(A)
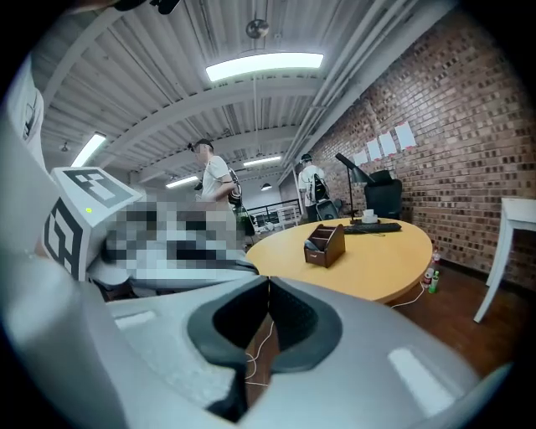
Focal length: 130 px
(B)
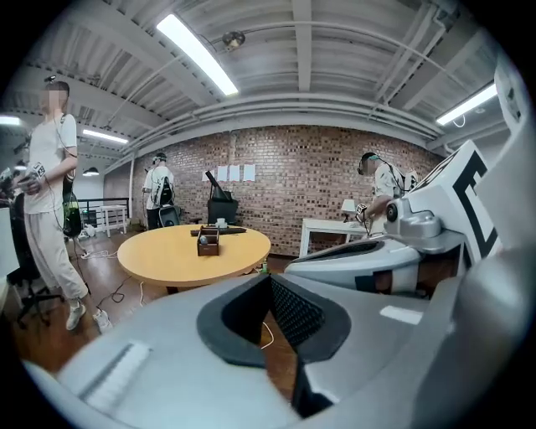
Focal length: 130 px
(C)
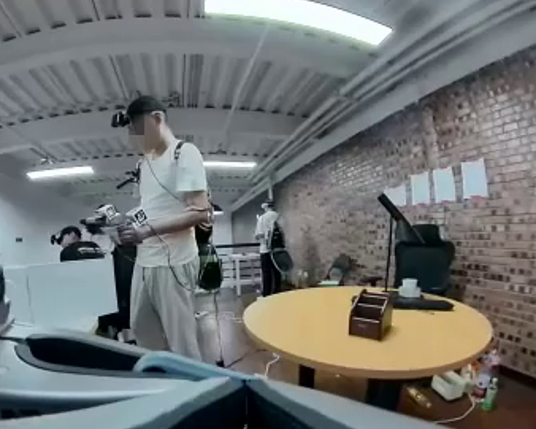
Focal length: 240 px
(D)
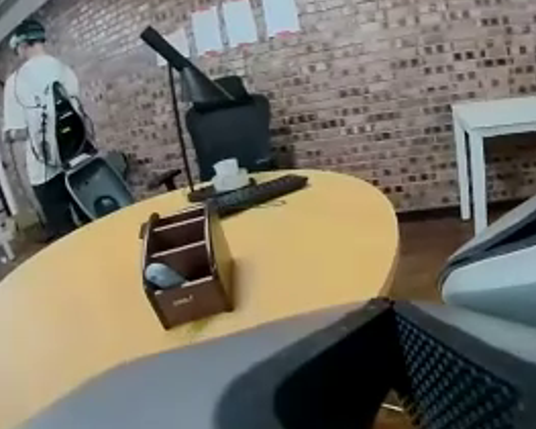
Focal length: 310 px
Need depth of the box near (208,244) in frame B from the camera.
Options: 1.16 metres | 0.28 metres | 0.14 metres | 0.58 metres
0.58 metres
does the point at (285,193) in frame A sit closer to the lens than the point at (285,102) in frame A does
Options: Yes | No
No
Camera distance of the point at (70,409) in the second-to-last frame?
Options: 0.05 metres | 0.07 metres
0.05 metres
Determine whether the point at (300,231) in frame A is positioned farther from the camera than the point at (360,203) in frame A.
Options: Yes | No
No
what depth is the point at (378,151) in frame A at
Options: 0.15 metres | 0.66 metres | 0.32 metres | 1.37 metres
1.37 metres
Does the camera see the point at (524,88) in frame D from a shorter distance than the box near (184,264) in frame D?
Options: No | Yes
No
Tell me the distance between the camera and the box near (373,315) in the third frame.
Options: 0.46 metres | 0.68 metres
0.68 metres
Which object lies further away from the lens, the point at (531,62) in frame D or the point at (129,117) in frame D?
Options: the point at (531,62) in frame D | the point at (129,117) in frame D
the point at (129,117) in frame D
